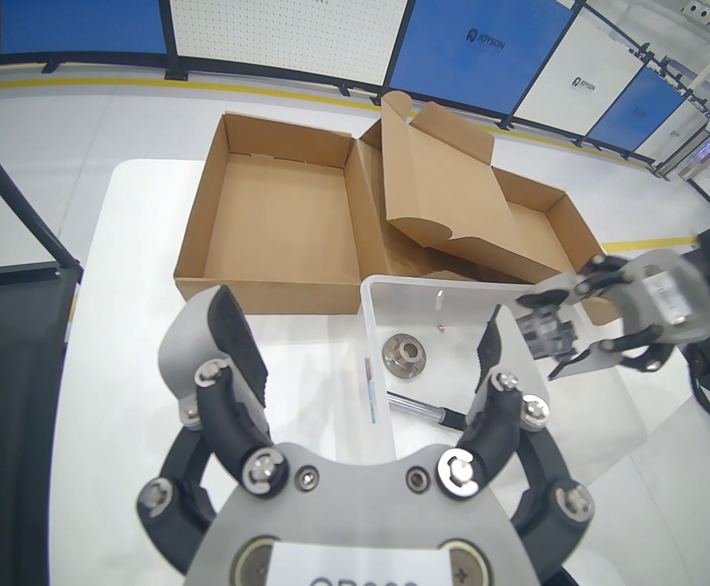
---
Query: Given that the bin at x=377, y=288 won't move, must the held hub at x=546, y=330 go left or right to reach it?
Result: left
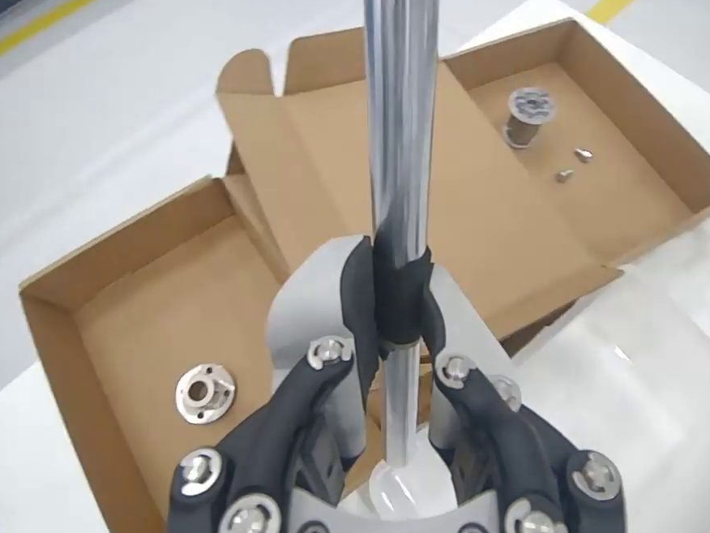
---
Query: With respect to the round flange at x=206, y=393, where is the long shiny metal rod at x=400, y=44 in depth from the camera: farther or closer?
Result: closer
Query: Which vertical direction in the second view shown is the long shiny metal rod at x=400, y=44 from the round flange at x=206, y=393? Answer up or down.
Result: up
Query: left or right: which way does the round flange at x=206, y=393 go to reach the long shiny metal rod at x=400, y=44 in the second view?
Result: right
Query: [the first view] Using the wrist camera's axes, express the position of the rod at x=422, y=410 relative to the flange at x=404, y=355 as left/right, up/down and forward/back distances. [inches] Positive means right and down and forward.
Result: 0.6, 2.3, -1.0
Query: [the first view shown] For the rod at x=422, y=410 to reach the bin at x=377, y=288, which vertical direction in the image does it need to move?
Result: up
